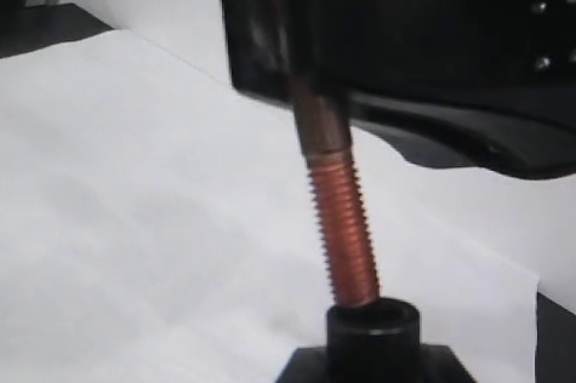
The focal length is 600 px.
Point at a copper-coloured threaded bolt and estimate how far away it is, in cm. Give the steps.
Position in the image: (332, 170)
Edge pixels: (329, 153), (359, 306)
Span in the image = √((359 - 329)² + (306 - 153)²) = 156 px
Actual span ≈ 2.7 cm
Distance from the camera = focal length × actual span / span in the image = 600 × 2.7 / 156 = 10.4 cm
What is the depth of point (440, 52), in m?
0.105
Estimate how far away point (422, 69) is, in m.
0.104
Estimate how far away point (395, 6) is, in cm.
10.1
